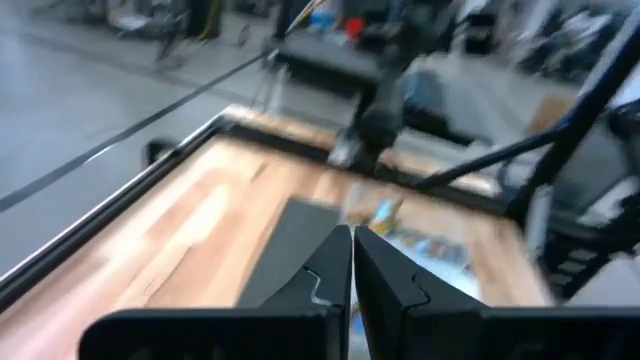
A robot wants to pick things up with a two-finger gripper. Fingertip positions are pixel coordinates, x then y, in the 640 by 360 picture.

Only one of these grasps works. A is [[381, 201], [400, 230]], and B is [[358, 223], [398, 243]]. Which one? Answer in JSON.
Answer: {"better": "A", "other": "misses"}

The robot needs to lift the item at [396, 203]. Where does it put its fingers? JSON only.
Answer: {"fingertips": [[374, 209], [400, 222]]}

